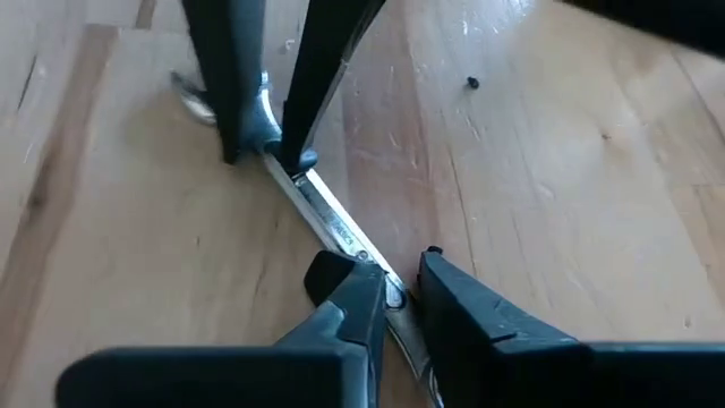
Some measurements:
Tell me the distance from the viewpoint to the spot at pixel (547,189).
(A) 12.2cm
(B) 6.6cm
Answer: (A) 12.2cm
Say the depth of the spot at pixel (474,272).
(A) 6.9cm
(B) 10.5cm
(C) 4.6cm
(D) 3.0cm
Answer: (B) 10.5cm
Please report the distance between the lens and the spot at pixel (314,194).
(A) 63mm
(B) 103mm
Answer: (B) 103mm
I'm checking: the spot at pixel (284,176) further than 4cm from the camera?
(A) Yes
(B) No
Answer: (A) Yes
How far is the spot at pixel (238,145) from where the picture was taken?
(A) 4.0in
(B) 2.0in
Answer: (A) 4.0in
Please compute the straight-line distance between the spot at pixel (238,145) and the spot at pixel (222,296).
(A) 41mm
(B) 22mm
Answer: (A) 41mm
